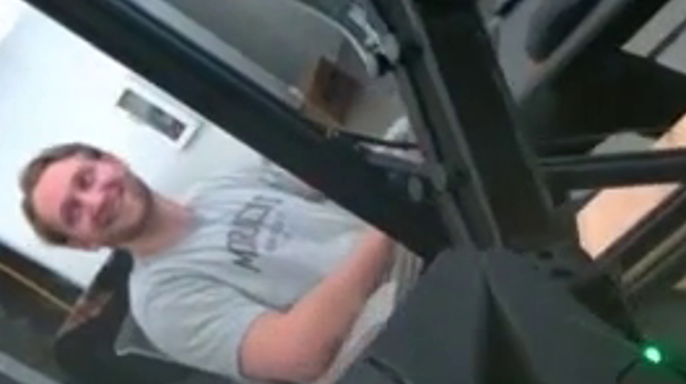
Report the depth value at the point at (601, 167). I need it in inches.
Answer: Depth: 24.4 inches.
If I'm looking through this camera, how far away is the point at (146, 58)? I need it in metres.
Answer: About 0.611 metres from the camera.
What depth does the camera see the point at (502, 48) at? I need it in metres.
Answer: Approximately 1.143 metres.
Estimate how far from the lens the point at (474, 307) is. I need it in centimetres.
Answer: Somewhere near 8.6 centimetres.
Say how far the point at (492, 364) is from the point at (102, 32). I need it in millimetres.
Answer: Estimated: 565 millimetres.
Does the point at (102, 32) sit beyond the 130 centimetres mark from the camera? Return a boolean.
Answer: False
